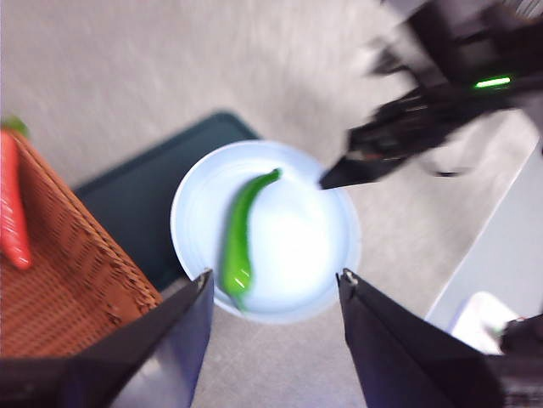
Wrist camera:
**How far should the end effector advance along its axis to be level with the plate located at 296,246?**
About 308 millimetres

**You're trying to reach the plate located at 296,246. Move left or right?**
Right

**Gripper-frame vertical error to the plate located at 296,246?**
Down by 141 millimetres

